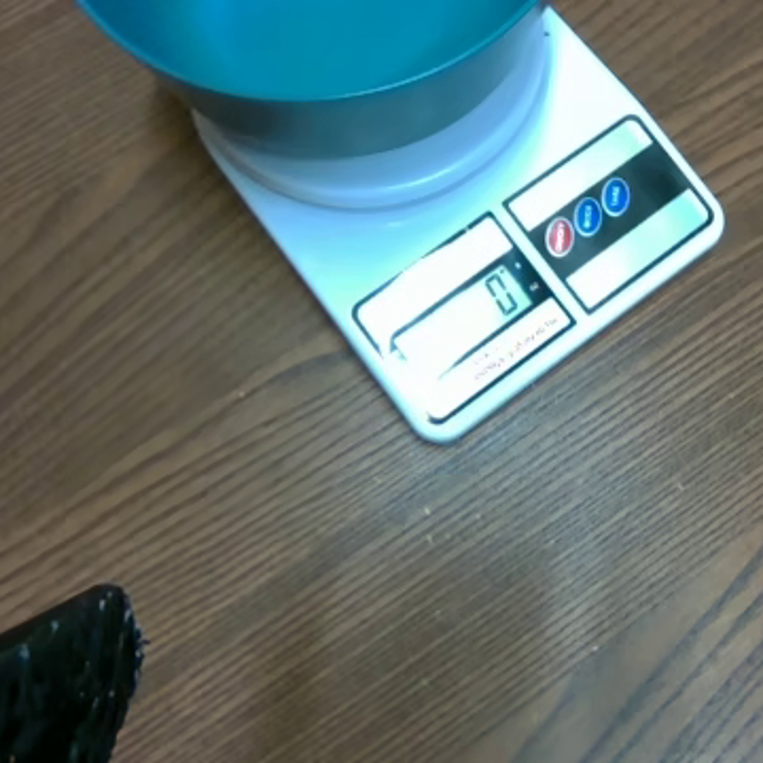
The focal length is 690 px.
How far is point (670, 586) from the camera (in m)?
0.257
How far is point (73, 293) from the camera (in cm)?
28.4
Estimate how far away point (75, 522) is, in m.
0.263
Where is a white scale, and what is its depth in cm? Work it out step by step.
Pixel: (475, 242)
Endpoints: (312, 290), (606, 68)
Apparent size = √((606 − 312)² + (290 − 68)²) = 368 px
True size ≈ 15.0 cm
Depth = focal length × true size / apparent size = 690 × 15.0 / 368 = 28.1 cm
